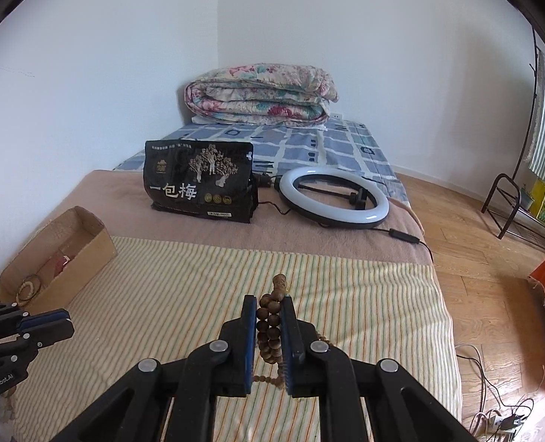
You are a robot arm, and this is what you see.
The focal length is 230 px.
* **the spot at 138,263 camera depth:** 33.1cm
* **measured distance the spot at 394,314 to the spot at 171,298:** 31.5cm
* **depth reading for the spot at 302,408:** 18.1cm
